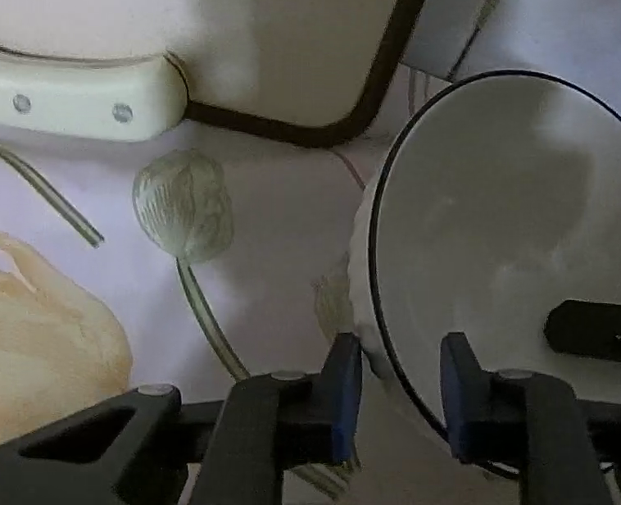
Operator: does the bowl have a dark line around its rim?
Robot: Yes, a thin dark line runs around the rim.
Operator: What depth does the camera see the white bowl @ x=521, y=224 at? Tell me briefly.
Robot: Approximately 0.18 m.
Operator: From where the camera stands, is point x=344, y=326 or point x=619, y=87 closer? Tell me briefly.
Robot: It's point x=344, y=326.
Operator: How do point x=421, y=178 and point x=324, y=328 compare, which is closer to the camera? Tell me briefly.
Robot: Should be point x=421, y=178.
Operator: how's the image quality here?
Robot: dim, soft and a bit grainy
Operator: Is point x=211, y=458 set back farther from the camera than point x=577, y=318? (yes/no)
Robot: no
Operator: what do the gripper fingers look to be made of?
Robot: black plastic, by the look of it
